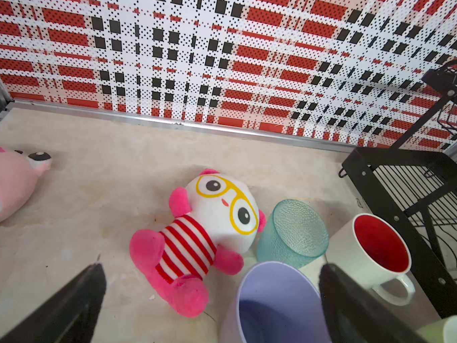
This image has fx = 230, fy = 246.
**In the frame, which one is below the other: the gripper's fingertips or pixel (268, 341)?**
Pixel (268, 341) appears below the gripper's fingertips in the frame.

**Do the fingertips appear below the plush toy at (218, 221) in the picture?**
Yes.

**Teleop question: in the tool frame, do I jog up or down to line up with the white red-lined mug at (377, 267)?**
You'd move down.

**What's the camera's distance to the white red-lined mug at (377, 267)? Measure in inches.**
Close to 11.6 inches.

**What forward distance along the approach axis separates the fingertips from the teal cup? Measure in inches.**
It's 5.6 inches.

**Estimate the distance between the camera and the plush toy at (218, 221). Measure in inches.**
That's 11.9 inches.

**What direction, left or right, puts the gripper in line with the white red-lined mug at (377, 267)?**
Right.

